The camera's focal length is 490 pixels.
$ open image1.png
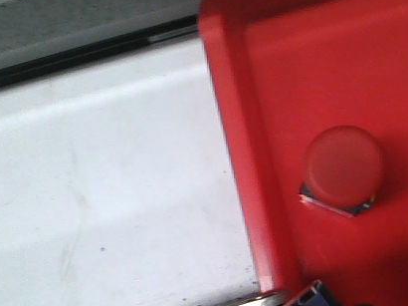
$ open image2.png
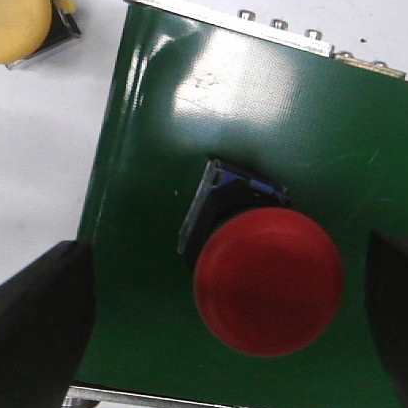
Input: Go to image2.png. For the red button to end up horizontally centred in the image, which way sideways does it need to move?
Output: left
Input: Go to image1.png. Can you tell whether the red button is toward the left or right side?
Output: right
